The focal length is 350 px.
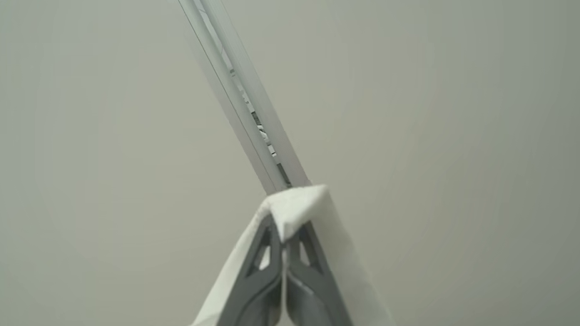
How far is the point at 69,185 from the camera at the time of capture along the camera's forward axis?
2.224 feet

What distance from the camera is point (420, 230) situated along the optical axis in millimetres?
568

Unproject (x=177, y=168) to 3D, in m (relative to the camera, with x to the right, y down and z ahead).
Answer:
(-0.201, 0.010, 0.629)

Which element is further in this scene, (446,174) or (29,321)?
(29,321)

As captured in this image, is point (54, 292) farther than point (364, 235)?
Yes

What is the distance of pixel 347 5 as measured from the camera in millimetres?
523

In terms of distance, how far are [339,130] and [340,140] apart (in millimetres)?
15

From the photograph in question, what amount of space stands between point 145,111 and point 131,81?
2.24 inches

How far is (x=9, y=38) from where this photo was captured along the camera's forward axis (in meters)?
0.644

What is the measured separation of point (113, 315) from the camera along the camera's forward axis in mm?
721

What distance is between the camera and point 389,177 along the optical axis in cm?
56.4

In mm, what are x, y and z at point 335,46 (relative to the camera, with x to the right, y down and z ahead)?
(70, -178, 541)

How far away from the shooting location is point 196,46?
0.575 m

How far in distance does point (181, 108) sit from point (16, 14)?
1.225ft

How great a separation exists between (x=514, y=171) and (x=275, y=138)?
1.195 ft

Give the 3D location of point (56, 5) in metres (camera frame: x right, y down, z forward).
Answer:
(-0.418, -0.283, 0.609)

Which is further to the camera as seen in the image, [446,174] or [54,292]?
[54,292]

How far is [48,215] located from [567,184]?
3.013 ft

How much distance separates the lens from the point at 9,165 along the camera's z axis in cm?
70.1

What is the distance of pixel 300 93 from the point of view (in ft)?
1.866

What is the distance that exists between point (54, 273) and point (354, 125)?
697 millimetres
